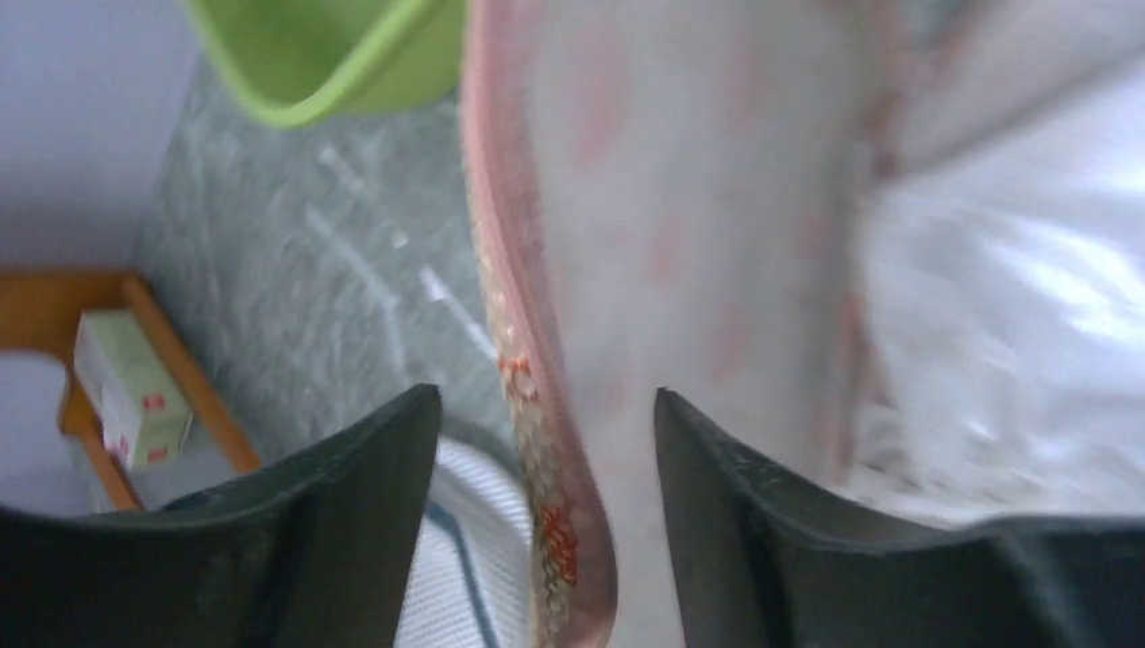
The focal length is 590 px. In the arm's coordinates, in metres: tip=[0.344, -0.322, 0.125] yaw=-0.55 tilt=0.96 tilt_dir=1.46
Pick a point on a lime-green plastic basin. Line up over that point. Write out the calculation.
Lime-green plastic basin: at (316, 60)
Spot straight below the gripper: (670, 365)
Error right in the picture ≈ -0.201 m
Error up in the picture ≈ 0.151 m
Picture right, in the arm's axes = (cos(yaw), sin(yaw)) = (cos(-0.55), sin(-0.55)) = (0.853, -0.523)
Picture up, in the arm's axes = (-sin(yaw), cos(yaw)) = (0.523, 0.853)
Move = error right · picture right + error up · picture up = -0.201 · (0.853, -0.523) + 0.151 · (0.523, 0.853) = (-0.092, 0.234) m
New position = tip + move = (0.344, -0.322) + (-0.092, 0.234) = (0.252, -0.088) m
Length of the move = √((-0.092)² + 0.234²) = 0.251 m
Already lined up (within 0.02 m)? 0.251 ≥ 0.02, so no
